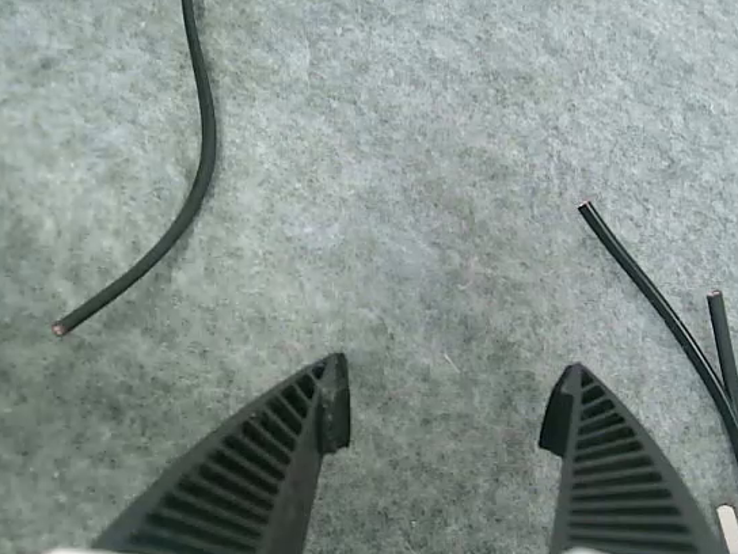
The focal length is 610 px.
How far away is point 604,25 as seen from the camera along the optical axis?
24.5 cm

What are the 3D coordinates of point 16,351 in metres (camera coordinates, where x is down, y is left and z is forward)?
(0.017, 0.083, 0.148)

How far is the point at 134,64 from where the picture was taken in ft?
0.59

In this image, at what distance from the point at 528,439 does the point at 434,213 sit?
7.3 centimetres

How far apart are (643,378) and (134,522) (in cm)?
16.6

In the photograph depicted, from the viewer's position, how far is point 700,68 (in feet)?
0.84

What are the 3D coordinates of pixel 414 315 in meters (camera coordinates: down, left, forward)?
(0.011, -0.013, 0.180)

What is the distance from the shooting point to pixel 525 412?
0.18m

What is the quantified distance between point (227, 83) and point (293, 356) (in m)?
0.09

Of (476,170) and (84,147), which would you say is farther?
(476,170)

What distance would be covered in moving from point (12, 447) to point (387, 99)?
14.3 centimetres

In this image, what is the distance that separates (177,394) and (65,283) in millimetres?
39

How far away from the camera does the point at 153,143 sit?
0.17 meters

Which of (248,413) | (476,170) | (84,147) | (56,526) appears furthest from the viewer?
(476,170)

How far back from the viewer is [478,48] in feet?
0.72

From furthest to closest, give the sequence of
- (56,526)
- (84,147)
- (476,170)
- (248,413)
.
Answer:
(476,170) > (84,147) > (56,526) > (248,413)

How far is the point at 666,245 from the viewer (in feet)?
0.72

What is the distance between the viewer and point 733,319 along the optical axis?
218 millimetres

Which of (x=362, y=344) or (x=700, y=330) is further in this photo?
(x=700, y=330)

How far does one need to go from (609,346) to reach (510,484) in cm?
5.7

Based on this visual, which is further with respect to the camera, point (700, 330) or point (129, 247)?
point (700, 330)

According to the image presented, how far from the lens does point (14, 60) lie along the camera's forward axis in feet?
0.55

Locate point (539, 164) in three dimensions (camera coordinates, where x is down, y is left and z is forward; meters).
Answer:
(-0.039, -0.059, 0.212)
